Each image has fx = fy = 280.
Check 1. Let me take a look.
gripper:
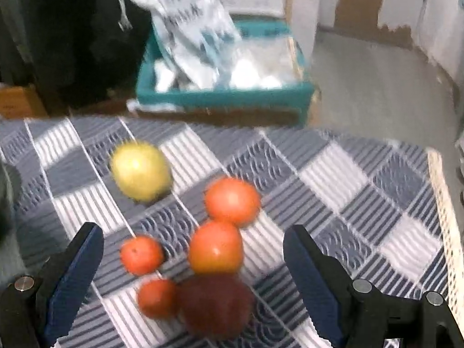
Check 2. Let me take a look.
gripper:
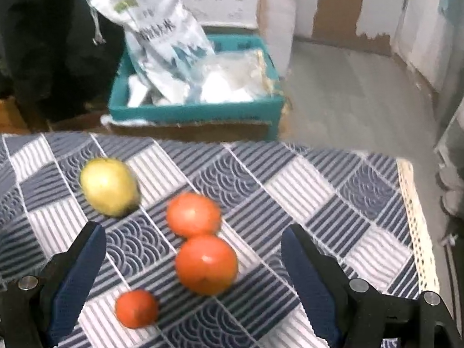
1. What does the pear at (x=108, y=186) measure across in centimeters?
7.1 cm
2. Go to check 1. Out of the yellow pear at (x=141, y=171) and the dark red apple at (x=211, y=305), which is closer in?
The dark red apple
